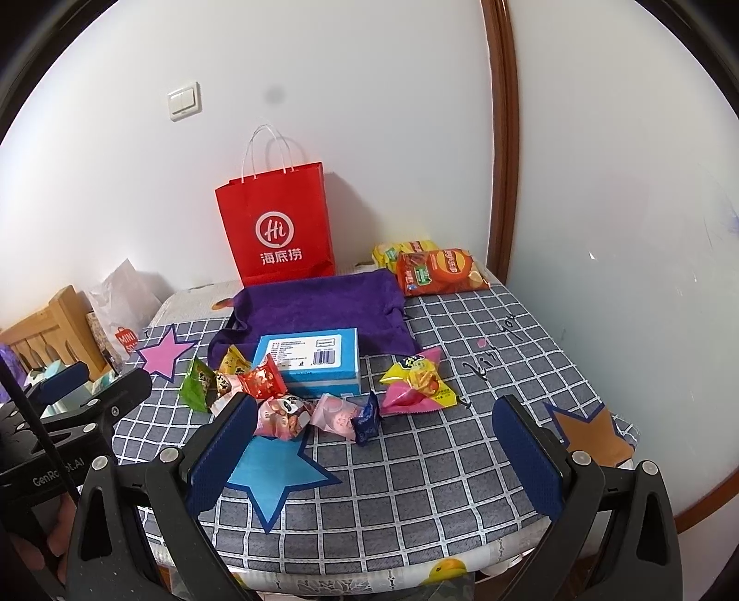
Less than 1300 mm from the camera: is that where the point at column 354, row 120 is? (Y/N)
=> Y
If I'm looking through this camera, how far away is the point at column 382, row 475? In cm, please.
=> 30.6 cm
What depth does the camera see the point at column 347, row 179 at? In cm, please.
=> 64.8 cm
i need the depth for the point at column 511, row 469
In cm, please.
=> 28.8 cm
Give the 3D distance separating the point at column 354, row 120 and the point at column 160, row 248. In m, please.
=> 0.642 m
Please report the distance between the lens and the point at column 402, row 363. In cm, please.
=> 39.8 cm
